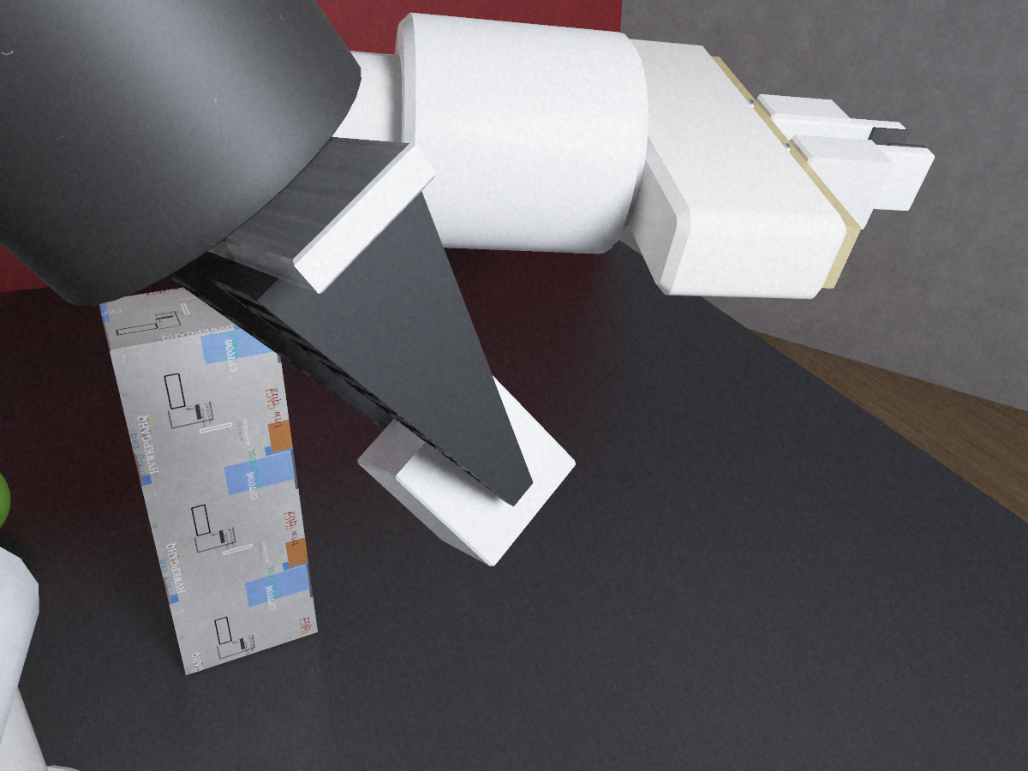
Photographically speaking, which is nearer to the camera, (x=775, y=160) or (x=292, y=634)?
(x=775, y=160)

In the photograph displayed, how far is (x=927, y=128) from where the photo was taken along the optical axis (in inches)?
86.60

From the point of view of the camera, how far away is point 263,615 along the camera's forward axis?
0.48 m

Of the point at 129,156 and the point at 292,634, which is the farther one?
the point at 292,634

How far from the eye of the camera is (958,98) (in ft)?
6.99

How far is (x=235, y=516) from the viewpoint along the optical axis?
444mm

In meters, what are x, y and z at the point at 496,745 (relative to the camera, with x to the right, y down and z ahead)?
(-0.009, 0.179, 0.432)

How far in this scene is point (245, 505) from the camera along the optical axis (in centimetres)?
44.5

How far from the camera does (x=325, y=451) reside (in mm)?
676

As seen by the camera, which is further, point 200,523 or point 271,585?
point 271,585

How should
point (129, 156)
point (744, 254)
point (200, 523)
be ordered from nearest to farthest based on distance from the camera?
point (129, 156) < point (744, 254) < point (200, 523)

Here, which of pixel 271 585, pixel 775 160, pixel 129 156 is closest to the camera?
pixel 129 156

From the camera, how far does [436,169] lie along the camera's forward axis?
254mm

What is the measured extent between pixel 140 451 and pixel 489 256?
2.335 feet

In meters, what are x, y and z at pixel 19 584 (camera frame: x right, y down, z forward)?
(-0.183, 0.074, 0.323)

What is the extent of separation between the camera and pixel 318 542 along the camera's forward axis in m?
0.57

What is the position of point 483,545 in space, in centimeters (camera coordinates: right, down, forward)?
(-0.7, 3.5, 19.0)

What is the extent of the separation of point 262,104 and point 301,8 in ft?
0.06

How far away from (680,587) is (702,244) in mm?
340

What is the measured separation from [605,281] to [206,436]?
652 millimetres

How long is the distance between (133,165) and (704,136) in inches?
7.98

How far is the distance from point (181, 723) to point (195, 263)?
0.35 m

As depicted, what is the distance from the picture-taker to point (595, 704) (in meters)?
0.46
